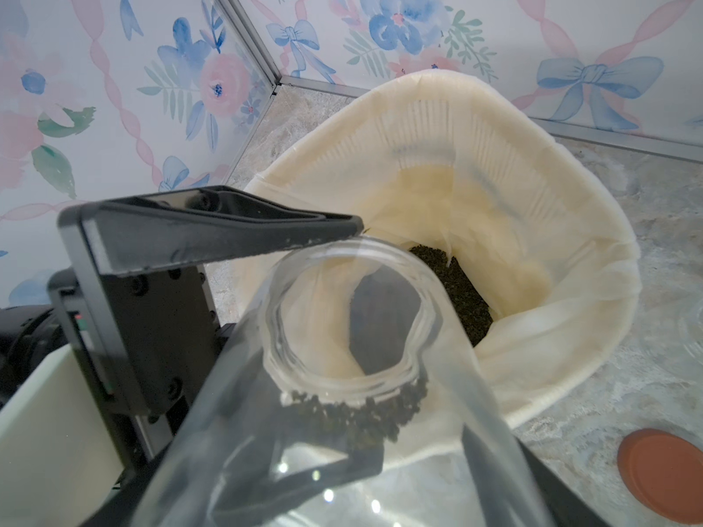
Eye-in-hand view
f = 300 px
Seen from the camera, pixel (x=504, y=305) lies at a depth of 37.5 centimetres.
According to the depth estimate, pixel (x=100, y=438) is 9.9 centimetres from the camera.
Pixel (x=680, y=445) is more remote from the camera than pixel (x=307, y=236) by 23.9 centimetres.
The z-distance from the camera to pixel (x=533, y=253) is 26.3 centimetres.
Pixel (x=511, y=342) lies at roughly 23.0 centimetres from the camera.
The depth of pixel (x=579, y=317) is 18.0 centimetres.
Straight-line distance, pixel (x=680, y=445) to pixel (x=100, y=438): 54.1 centimetres.
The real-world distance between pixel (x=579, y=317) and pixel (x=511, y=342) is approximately 5.9 centimetres.
